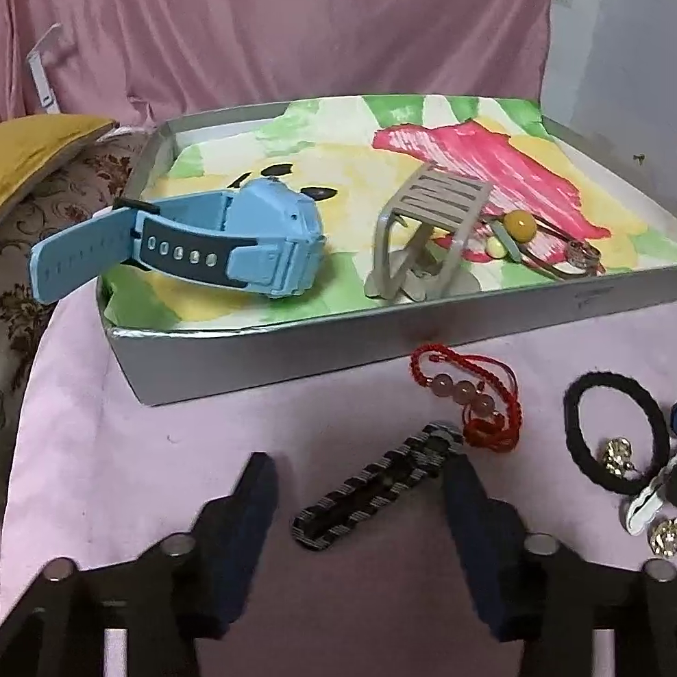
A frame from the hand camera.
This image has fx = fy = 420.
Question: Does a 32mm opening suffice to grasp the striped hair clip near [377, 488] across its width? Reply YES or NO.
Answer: YES

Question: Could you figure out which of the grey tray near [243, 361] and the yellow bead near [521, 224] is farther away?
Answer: The yellow bead

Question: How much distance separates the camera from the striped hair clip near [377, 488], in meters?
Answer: 0.121m

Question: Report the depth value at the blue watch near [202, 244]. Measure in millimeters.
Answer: 128mm

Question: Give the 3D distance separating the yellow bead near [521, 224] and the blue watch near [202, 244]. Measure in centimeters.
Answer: 14.8cm

